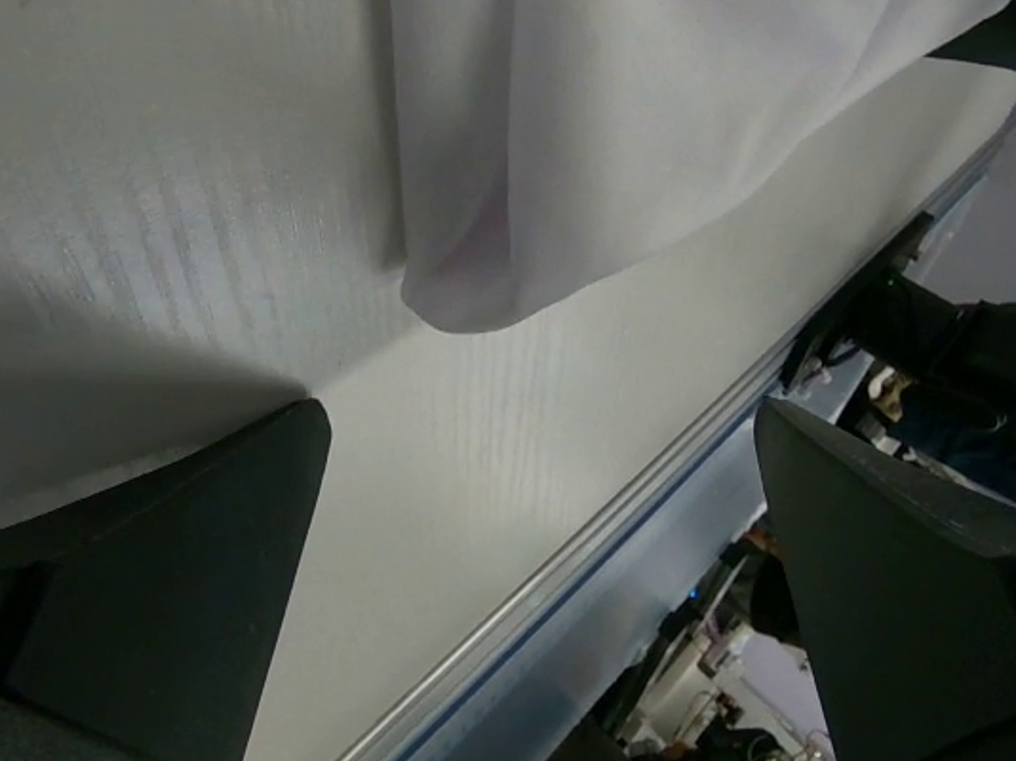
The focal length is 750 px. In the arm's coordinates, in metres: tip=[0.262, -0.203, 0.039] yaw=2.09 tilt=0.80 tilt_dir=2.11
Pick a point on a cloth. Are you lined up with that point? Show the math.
Cloth: pixel (626, 35)
Spot straight below the gripper: (436, 332)
Gap right in the image ≈ 0.034 m
Gap up in the image ≈ 0.062 m
Image right, in the arm's axes = (cos(yaw), sin(yaw)) = (cos(2.09), sin(2.09)) = (-0.496, 0.868)
Image up, in the arm's axes = (-sin(yaw), cos(yaw)) = (-0.868, -0.496)
Move = gap right × image right + gap up × image up = 0.034 × (-0.496, 0.868) + 0.062 × (-0.868, -0.496) = (-0.071, -0.001) m
Goal = tip + move = (0.262, -0.203) + (-0.071, -0.001) = (0.191, -0.204) m
Distance to move = √((-0.071)² + (-0.001)²) = 0.071 m
Lined up (within 0.02 m)? 0.071 ≥ 0.02, so no
